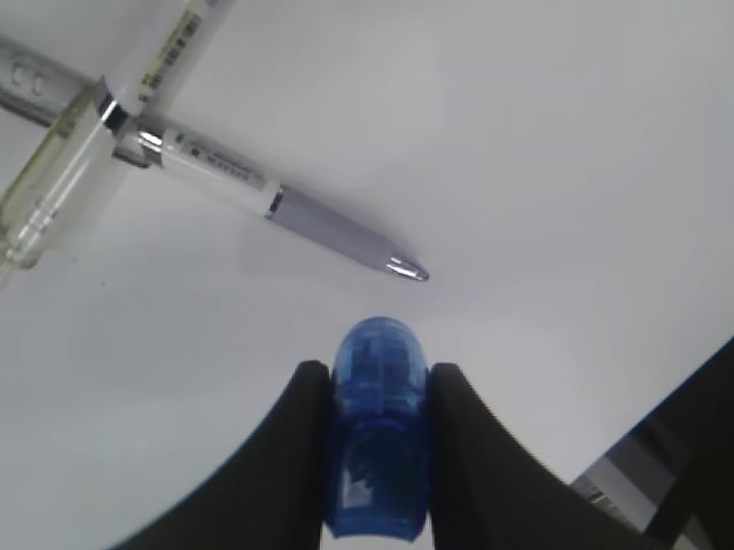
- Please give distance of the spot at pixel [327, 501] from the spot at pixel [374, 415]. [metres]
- Looks like 0.018 m.
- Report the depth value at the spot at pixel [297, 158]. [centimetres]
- Its depth is about 16.8 cm.
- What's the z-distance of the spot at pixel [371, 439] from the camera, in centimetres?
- Close to 9.3 cm.
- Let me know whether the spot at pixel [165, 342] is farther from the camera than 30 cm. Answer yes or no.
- No
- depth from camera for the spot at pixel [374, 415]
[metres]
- Looks like 0.093 m.
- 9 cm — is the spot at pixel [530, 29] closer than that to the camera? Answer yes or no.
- No
